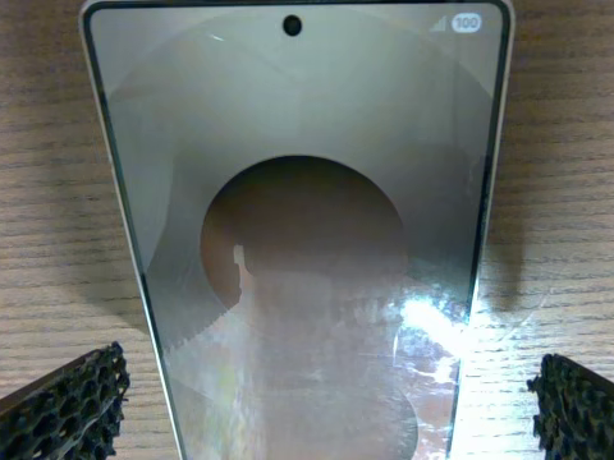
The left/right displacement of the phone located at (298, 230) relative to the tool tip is 8 millimeters left.
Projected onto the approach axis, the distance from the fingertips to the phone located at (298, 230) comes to 12 millimeters.
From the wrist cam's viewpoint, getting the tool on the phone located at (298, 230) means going up.
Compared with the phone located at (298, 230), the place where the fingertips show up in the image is lower.
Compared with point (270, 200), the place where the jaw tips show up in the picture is lower.
